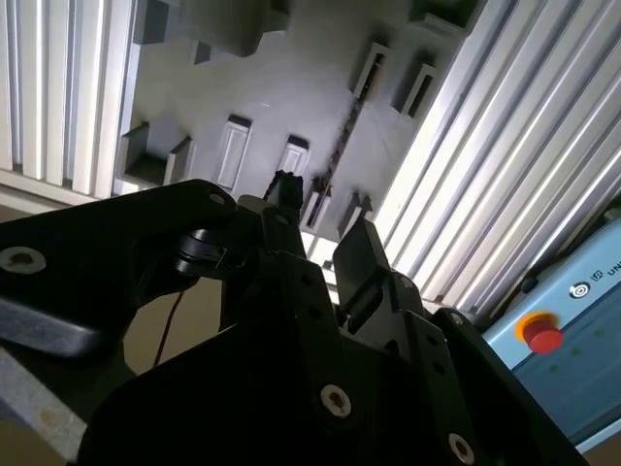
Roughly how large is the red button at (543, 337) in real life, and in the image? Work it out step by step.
Physical size ≈ 2.9 cm
Opposite edges: (533, 321), (552, 350)
Size in the image = √((552 − 533)² + (350 − 321)²) = 35 px
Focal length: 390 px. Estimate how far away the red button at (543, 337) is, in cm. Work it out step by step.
Depth = focal length × physical size ÷ size in the image = 390 × 2.9 ÷ 35 = 32.3 cm
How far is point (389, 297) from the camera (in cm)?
11.0
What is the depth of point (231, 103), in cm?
28.2
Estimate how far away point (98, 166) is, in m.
0.32
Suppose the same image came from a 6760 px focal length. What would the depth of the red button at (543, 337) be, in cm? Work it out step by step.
Depth = focal length × physical size ÷ size in the image = 6760 × 2.9 ÷ 35 = 560.1 cm
